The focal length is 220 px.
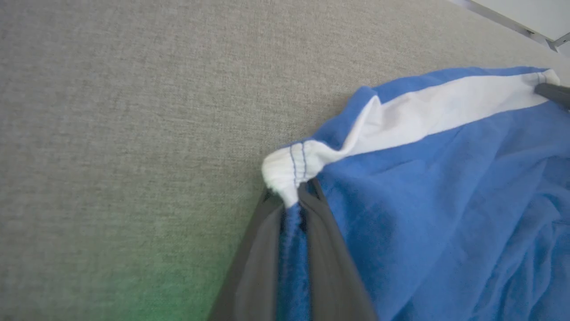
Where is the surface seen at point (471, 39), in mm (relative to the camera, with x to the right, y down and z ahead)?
(181, -109, 202)

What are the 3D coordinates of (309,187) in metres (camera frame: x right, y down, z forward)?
(0.010, 0.014, 0.087)

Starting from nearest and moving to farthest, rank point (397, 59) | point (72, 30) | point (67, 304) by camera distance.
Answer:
point (67, 304) < point (72, 30) < point (397, 59)

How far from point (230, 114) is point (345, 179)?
6.3cm

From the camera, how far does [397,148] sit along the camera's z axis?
0.118 metres

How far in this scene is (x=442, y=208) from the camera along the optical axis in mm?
110

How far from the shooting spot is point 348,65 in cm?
13.9

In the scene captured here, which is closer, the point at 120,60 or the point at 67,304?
the point at 67,304

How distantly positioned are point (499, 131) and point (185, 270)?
8.20 inches

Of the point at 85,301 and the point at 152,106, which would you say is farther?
the point at 152,106

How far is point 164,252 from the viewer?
83 mm

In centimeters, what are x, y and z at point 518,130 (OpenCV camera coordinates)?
(17.5, -1.6, 15.4)

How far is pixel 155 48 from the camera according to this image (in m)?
0.107

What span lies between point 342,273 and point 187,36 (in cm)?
12.9

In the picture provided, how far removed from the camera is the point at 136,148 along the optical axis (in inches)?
3.59

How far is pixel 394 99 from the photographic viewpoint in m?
0.132

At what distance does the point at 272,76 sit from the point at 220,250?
9.0 cm

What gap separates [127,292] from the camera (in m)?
0.077

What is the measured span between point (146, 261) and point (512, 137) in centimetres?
23.5

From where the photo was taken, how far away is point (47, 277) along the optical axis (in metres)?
0.072

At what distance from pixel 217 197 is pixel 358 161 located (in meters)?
0.069

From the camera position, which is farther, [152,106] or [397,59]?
[397,59]

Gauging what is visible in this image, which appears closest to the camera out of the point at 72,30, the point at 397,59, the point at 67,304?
the point at 67,304
